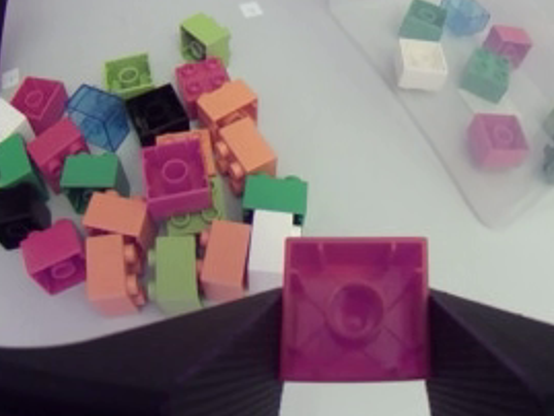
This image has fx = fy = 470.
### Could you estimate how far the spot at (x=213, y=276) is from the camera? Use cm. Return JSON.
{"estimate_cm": 21.1}

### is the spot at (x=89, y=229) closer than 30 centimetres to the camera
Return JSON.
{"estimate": true}

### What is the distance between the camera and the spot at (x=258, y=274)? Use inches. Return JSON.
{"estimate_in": 8.6}

